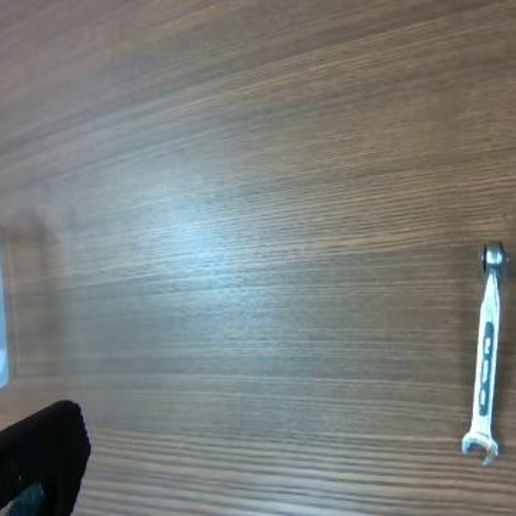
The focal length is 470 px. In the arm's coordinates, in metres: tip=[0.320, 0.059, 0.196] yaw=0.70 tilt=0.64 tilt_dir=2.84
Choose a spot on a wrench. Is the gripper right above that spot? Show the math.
Wrench: pixel (485, 353)
Where the gripper would land: (437, 344)
Gap right in the image ≈ 0.029 m
Gap up in the image ≈ -0.002 m
Image right, in the arm's axes = (cos(yaw), sin(yaw)) = (cos(0.70), sin(0.70)) = (0.765, 0.644)
Image up, in the arm's axes = (-sin(yaw), cos(yaw)) = (-0.644, 0.765)
Move = gap right × image right + gap up × image up = 0.029 × (0.765, 0.644) + (-0.002) × (-0.644, 0.765) = (0.023, 0.017) m
Target = tip + move = (0.320, 0.059) + (0.023, 0.017) = (0.343, 0.076) m
Distance to move = √(0.023² + 0.017²) = 0.029 m
Lined up (within 0.02 m)? 0.029 ≥ 0.02, so no
